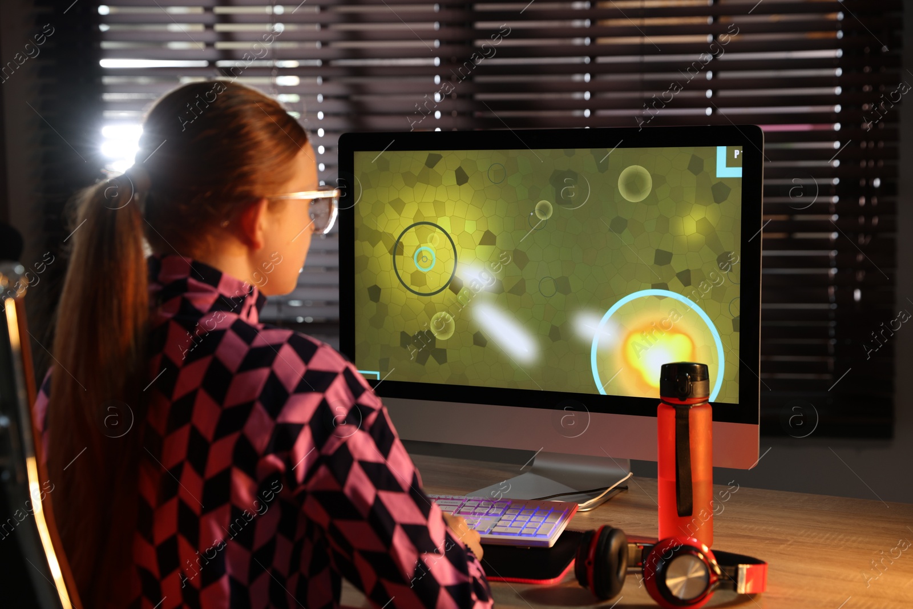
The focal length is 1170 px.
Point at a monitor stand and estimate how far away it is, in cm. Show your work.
Pixel: (562, 479)
Edge pixels: (468, 494), (630, 470)
Apparent size = sqrt((630 - 468)^2 + (494 - 470)^2) = 164 px
True size ≈ 24.5 cm
Depth = focal length * true size / apparent size = 1170 * 24.5 / 164 = 174.8 cm
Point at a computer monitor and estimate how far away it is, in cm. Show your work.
Pixel: (553, 286)
Edge pixels: (342, 271), (758, 301)
Apparent size = sqrt((758 - 342)^2 + (301 - 271)^2) = 417 px
True size ≈ 58.9 cm
Depth = focal length * true size / apparent size = 1170 * 58.9 / 417 = 165.3 cm
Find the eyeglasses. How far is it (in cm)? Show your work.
Pixel: (319, 205)
Edge pixels: (267, 196), (336, 214)
Apparent size = sqrt((336 - 267)^2 + (214 - 196)^2) = 71 px
True size ≈ 8.7 cm
Depth = focal length * true size / apparent size = 1170 * 8.7 / 71 = 143.4 cm
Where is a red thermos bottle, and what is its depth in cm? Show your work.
Pixel: (686, 451)
Edge pixels: (684, 362), (686, 535)
Apparent size = sqrt((686 - 684)^2 + (535 - 362)^2) = 173 px
True size ≈ 21.4 cm
Depth = focal length * true size / apparent size = 1170 * 21.4 / 173 = 144.7 cm
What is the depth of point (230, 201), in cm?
128.7
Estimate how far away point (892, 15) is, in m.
2.138
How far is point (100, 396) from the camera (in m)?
1.212
